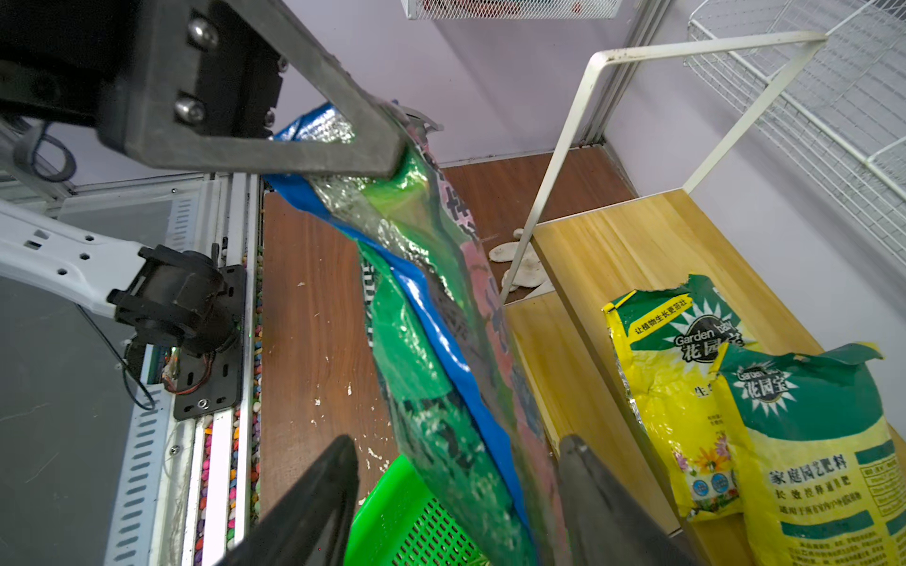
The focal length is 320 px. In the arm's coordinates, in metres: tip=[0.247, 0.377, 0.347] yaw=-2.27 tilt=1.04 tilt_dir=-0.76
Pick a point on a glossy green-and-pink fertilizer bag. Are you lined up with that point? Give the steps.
Glossy green-and-pink fertilizer bag: at (454, 387)
Where the gripper would land if lowered straight down: (457, 456)
Error right in the picture ≈ -0.002 m
Error up in the picture ≈ 0.015 m
Picture right, in the arm's axes = (cos(yaw), sin(yaw)) = (cos(-2.27), sin(-2.27)) = (-0.644, -0.765)
Picture up, in the arm's axes = (-sin(yaw), cos(yaw)) = (0.765, -0.644)
Move = error right × picture right + error up × picture up = -0.002 × (-0.644, -0.765) + 0.015 × (0.765, -0.644) = (0.013, -0.008) m
Goal = tip + move = (0.247, 0.377) + (0.013, -0.008) = (0.260, 0.369) m
Distance to move = √(0.013² + (-0.008)²) = 0.015 m
Lined up (within 0.02 m)? 0.015 < 0.02, so yes
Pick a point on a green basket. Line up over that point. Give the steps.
Green basket: at (404, 531)
Where the gripper would land if lowered straight down: (457, 456)
Error right in the picture ≈ -0.024 m
Error up in the picture ≈ -0.043 m
Picture right, in the arm's axes = (cos(yaw), sin(yaw)) = (cos(-2.27), sin(-2.27)) = (-0.644, -0.765)
Picture up, in the arm's axes = (-sin(yaw), cos(yaw)) = (0.765, -0.644)
Move = error right × picture right + error up × picture up = -0.024 × (-0.644, -0.765) + (-0.043) × (0.765, -0.644) = (-0.017, 0.046) m
Goal = tip + move = (0.247, 0.377) + (-0.017, 0.046) = (0.230, 0.423) m
Distance to move = √((-0.017)² + 0.046²) = 0.049 m
Lined up to begin with (within 0.02 m)? 0.049 ≥ 0.02, so no
